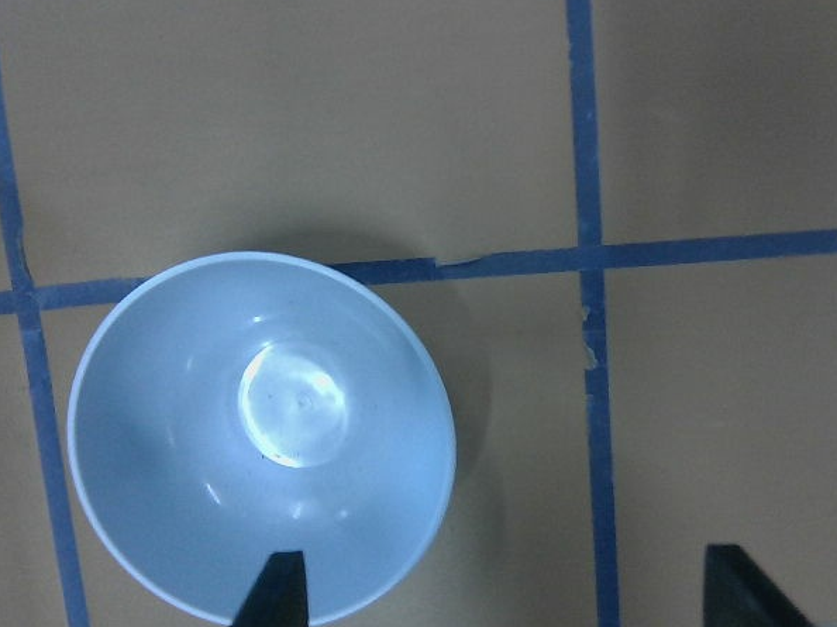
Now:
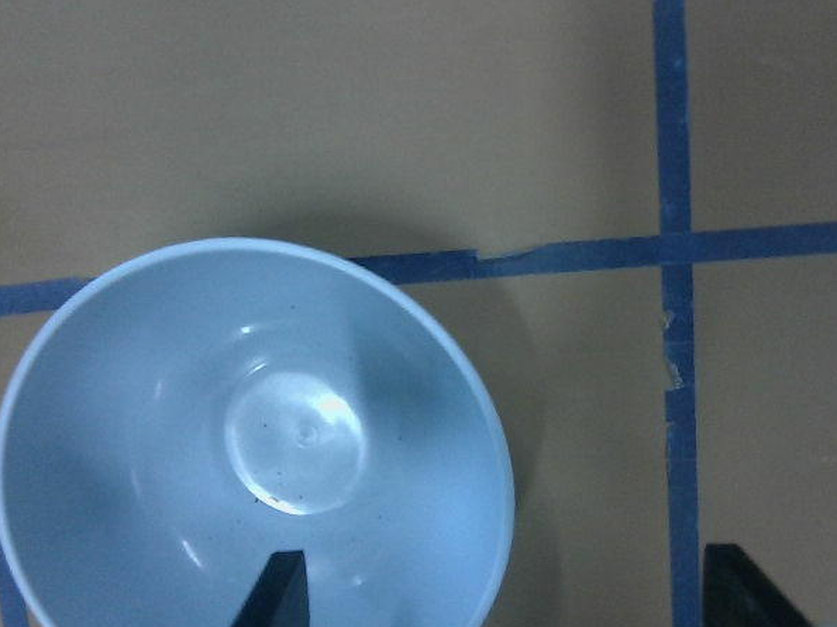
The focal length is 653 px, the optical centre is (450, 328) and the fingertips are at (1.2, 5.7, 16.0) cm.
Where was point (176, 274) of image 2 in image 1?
[201, 279]
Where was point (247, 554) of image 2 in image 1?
[256, 496]
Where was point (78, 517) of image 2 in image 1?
[128, 466]
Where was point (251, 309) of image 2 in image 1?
[258, 304]
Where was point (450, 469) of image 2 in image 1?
[413, 430]
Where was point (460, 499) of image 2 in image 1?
[420, 452]
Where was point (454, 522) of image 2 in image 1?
[416, 469]
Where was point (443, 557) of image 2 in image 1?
[407, 496]
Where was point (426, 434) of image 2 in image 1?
[395, 404]
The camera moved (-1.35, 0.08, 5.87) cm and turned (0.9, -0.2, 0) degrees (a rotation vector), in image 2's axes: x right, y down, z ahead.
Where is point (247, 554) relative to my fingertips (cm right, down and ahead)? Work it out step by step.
Match in image 1: (256, 496)
Lens distortion: small
With the camera's turn undone = (256, 496) rotated by (-0.9, 0.2, 0) degrees = (258, 507)
Shift in y = 507 - 554 = -47 px
Pixels from centre = 507 - 328 = 179 px
Depth = (focal length * move down - pixels from centre * move ahead) / shift = (653 * 0.08 - 179 * 5.87) / (-47) = (52.24 - 1050.73) / (-47) = -998.49 / (-47) = 21.2 cm
Right of the camera = (x - centre x) * depth / focal length = (247 - 450) * 21.2 / 653 = -6.6 cm
Down from the camera = (y - centre y) * depth / focal length = (554 - 328) * 21.2 / 653 = 7.3 cm
From the fingertips = (right, down, depth) - fingertips = (-6.6, 7.3, 21.2) - (1.2, 5.7, 16.0) = (-7.8, 1.6, 5.2) cm
Is that point where the fingertips would close? no
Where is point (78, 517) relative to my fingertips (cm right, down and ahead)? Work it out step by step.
Match in image 1: (128, 466)
Lens distortion: small
With the camera's turn undone = (128, 466) rotated by (-0.9, 0.2, 0) degrees = (130, 477)
Shift in x = 130 - 78 = 52 px
Pixels from centre = 130 - 450 = -320 px
Depth = (focal length * move right - pixels from centre * move ahead) / shift = (653 * (-1.35) - (-320) * 5.87) / 52 = (-881.55 - (-1878.4)) / 52 = 996.85 / 52 = 19.2 cm
Right of the camera = (x - centre x) * depth / focal length = (78 - 450) * 19.2 / 653 = -10.9 cm
Down from the camera = (y - centre y) * depth / focal length = (517 - 328) * 19.2 / 653 = 5.6 cm
From the fingertips = (right, down, depth) - fingertips = (-10.9, 5.6, 19.2) - (1.2, 5.7, 16.0) = (-12.1, -0.1, 3.2) cm
Is that point where the fingertips would close? no
